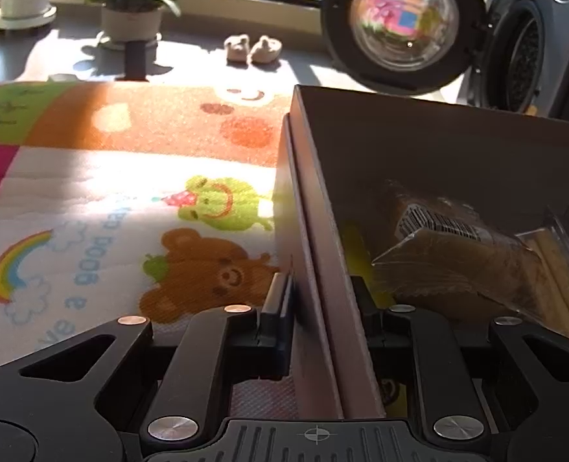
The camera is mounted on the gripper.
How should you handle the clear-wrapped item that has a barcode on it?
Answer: Grip it gently and lift it slowly, so the thin plastic wrapping doesn't tear and the contents aren't crushed.
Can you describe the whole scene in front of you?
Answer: My gripper is at the wall of an open box that holds some plastic-wrapped items. The box is on a colourful mat printed with cartoon animals and a rainbow. In the sunlit background there are plant pots, a small pair of shoes and what looks like a front-loading washing machine with its round door open.
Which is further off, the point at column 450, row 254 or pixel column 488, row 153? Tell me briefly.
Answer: pixel column 488, row 153
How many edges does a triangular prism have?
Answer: Nine edges.
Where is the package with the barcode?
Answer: It is inside the open box, on the right side of the view.
